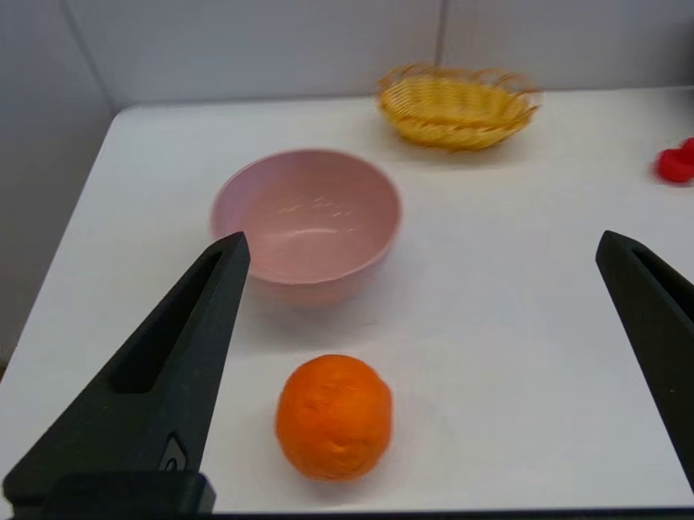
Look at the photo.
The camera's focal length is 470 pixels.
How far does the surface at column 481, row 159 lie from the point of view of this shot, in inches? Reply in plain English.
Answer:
In camera coordinates, the surface at column 481, row 159 has a depth of 20 inches.
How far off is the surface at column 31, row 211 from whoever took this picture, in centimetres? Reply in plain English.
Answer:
The surface at column 31, row 211 has a depth from the camera of 72 centimetres.
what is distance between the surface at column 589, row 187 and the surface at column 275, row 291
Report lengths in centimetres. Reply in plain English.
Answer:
The distance of the surface at column 589, row 187 from the surface at column 275, row 291 is about 36 centimetres.
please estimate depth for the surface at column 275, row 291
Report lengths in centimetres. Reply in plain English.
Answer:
The surface at column 275, row 291 sits 34 centimetres from the camera.
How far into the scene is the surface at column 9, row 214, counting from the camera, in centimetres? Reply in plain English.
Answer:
The surface at column 9, row 214 has a depth from the camera of 73 centimetres.
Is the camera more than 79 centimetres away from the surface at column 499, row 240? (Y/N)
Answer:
N
